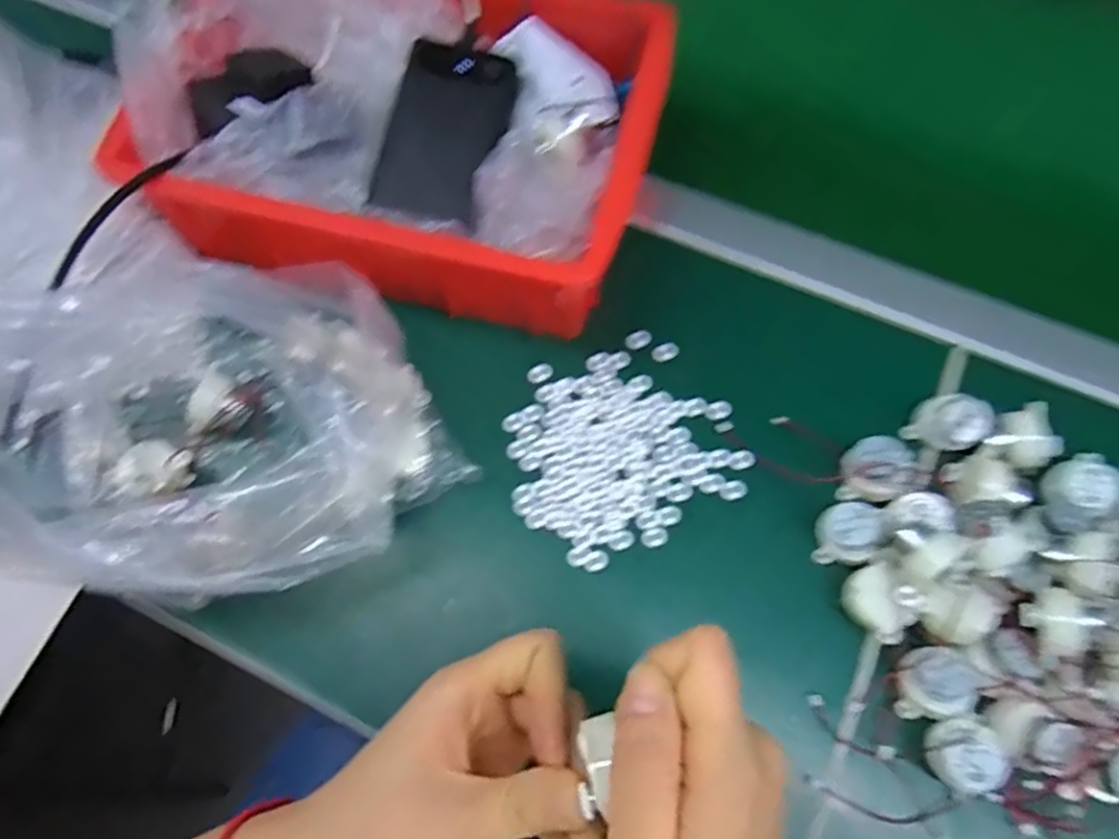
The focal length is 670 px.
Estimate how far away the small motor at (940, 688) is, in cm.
33.0
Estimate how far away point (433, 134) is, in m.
0.42
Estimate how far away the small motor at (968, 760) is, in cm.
32.0
